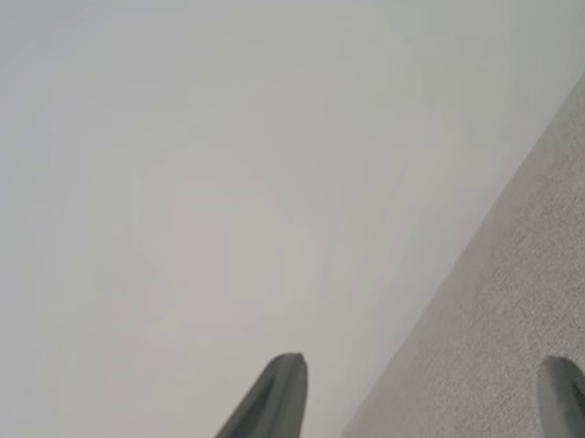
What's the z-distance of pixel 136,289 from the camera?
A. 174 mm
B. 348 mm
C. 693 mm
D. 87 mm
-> C
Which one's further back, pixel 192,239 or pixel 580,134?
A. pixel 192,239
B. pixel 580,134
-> A
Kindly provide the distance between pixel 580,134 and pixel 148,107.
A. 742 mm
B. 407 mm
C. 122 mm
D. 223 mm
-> B
